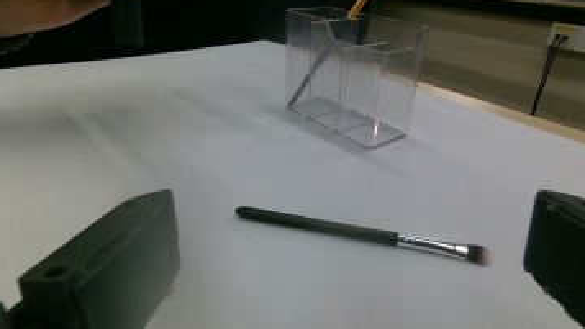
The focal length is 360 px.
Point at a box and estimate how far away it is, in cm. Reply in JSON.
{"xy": [354, 56], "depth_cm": 29.4}
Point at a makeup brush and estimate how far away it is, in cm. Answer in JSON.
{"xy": [469, 252], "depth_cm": 20.3}
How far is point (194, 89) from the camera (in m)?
0.431
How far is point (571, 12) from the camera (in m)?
1.165
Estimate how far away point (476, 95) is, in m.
1.471
